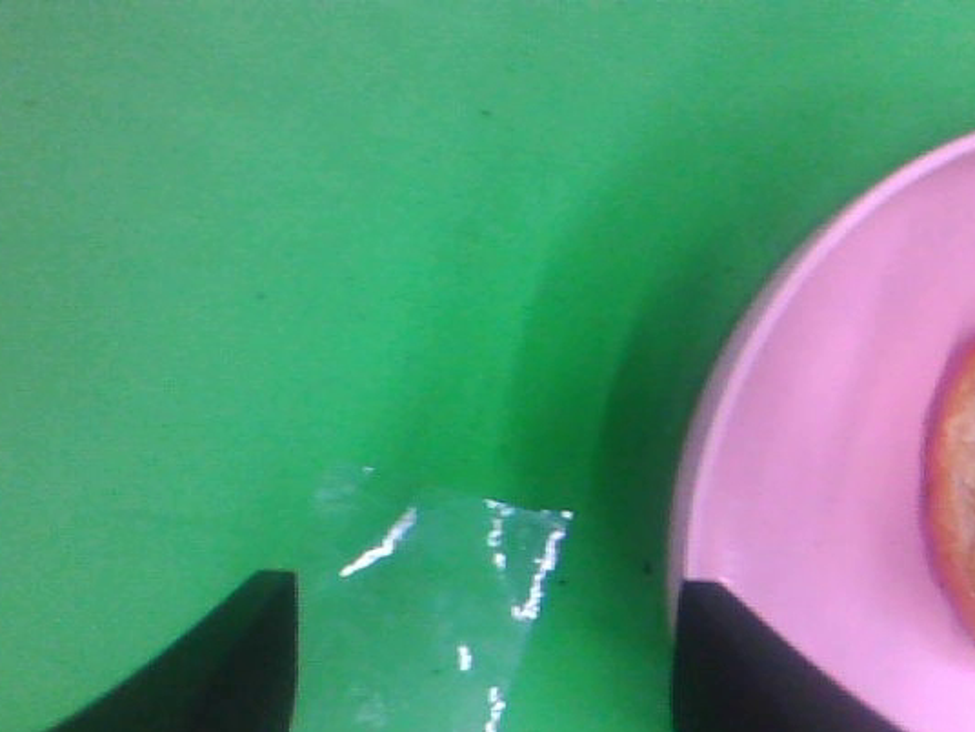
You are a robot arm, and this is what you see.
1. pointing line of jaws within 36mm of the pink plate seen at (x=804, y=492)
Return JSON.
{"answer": false}
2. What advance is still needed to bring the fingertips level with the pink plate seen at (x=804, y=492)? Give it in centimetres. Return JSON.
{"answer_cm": 8.9}
